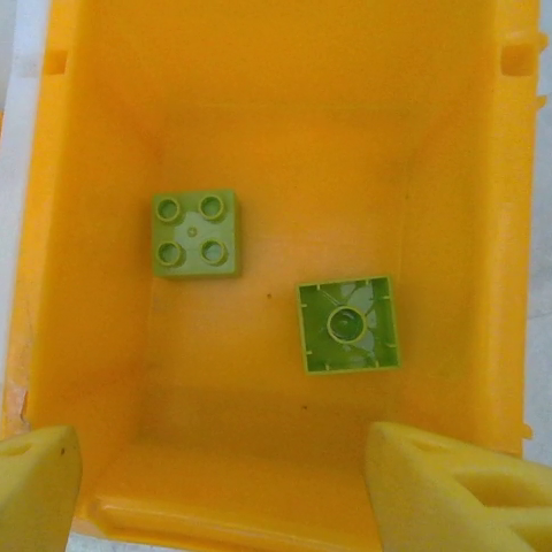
[request] If the green lego near (347, 316) and the stray green brick near (193, 223) were both pushed leftward across the camera's view, which of the green lego near (347, 316) or the stray green brick near (193, 223) would be in the lead?
[reply] The stray green brick
[request] Which side of centre, left or right, is the only one the part of the orange-yellow bin near (365, 127) is present in?
[reply] Right
[request] Which way would a fan aimed from the green lego near (347, 316) at the stray green brick near (193, 223) push the air, right or left as seen by the camera?
[reply] Left
